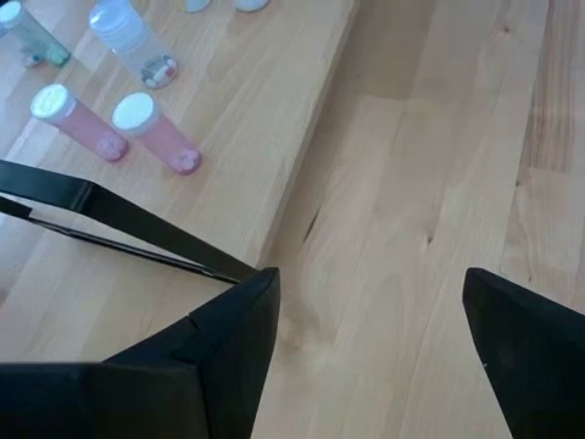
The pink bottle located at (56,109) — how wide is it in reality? ~2.4 centimeters
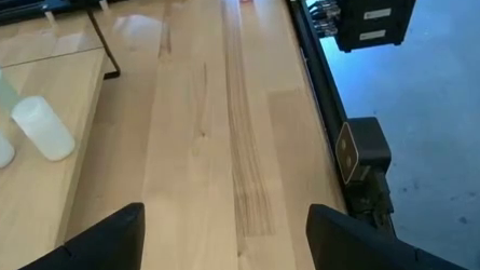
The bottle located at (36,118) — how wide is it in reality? ~3.2 centimeters
